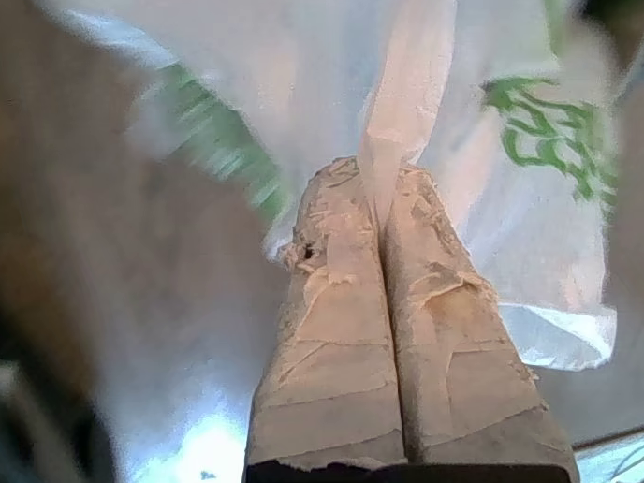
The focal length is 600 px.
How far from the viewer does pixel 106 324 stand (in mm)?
706

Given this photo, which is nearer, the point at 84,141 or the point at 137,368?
the point at 84,141

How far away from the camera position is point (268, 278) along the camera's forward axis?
719mm

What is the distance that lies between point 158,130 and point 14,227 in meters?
0.18

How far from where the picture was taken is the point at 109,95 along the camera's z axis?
1.743 feet

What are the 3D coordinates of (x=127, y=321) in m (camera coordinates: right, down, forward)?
(-0.228, 0.094, 0.710)

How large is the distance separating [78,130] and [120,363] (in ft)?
1.08

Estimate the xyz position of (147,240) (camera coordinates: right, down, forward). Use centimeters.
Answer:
(-18.6, -0.2, 64.0)

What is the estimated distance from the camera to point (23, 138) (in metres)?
0.54

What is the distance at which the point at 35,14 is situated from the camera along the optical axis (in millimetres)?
470

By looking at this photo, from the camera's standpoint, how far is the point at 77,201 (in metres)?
0.59

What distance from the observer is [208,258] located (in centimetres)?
67.5

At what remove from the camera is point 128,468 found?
2.901 feet

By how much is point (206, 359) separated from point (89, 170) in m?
0.31

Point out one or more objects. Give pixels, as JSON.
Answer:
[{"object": "trash bag", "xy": [328, 14]}]

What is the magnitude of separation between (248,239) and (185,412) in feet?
1.03

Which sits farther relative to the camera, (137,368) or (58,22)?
(137,368)
